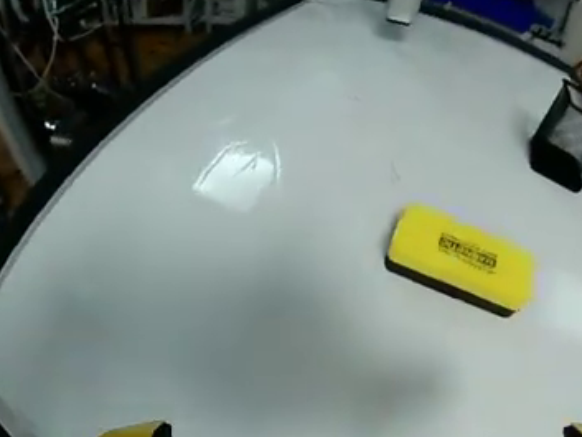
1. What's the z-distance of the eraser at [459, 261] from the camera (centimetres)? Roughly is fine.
21 cm
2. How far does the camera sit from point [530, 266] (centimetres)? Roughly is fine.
21 cm
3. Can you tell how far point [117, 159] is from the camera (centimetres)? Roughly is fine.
34 cm
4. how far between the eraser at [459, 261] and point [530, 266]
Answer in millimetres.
59 mm
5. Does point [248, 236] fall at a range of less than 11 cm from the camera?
no
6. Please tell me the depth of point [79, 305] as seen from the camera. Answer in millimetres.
237 mm
